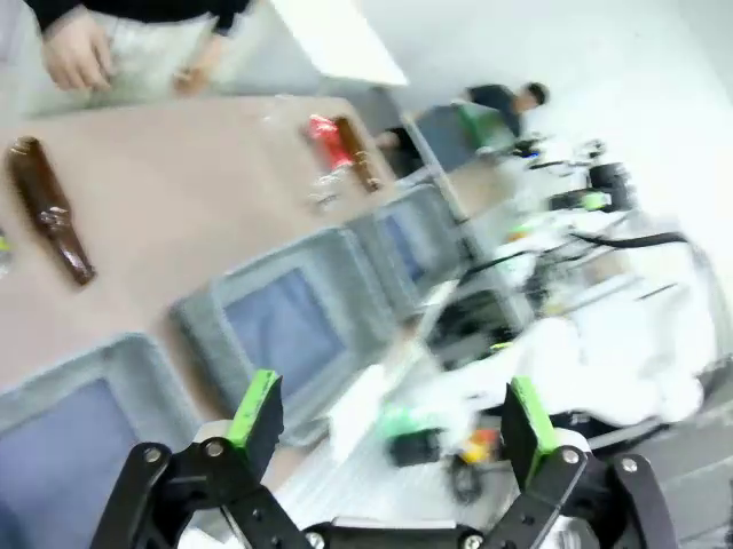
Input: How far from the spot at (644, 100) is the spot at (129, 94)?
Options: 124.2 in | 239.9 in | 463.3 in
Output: 124.2 in
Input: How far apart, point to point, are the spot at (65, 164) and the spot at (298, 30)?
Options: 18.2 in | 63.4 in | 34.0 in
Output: 34.0 in
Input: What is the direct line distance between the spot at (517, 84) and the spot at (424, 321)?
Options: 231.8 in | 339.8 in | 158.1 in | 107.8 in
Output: 107.8 in
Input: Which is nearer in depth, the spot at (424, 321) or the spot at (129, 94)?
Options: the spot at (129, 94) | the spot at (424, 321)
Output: the spot at (129, 94)
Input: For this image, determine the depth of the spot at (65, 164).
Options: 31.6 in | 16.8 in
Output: 16.8 in
